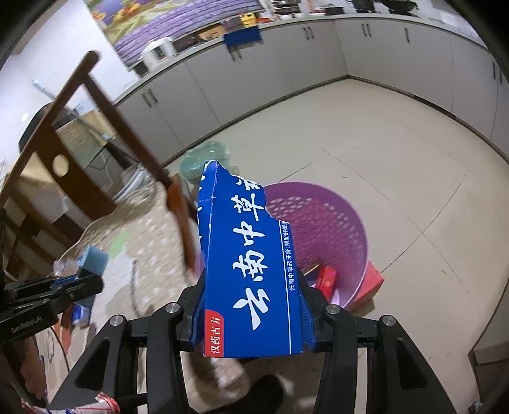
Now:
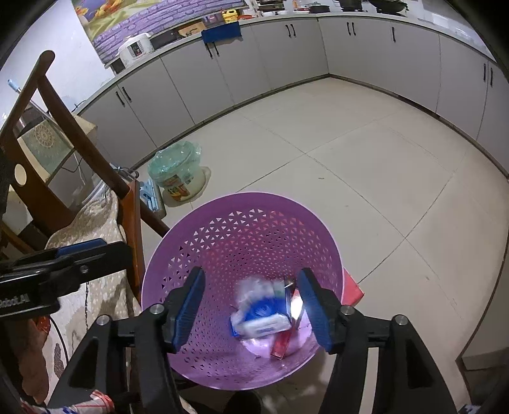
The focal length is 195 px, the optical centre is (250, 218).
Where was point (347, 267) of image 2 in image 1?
[369, 259]
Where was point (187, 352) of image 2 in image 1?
hidden
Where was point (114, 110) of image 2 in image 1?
[141, 111]
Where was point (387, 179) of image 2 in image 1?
[405, 178]
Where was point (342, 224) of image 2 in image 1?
[364, 220]
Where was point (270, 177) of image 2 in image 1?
[296, 176]
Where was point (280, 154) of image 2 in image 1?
[305, 154]
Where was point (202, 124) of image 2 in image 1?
[228, 125]
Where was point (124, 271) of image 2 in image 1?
[180, 246]
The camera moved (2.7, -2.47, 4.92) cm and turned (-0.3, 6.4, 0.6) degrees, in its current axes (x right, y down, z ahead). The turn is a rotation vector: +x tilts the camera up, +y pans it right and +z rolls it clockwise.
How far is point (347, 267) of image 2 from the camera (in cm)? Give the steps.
Same point in image 1: (369, 259)
Lens distortion: too large to triangulate
Estimated depth ≈ 54.9 cm
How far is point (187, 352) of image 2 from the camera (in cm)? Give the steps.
Same point in image 1: hidden, so can't triangulate
Estimated depth ≈ 16.6 cm
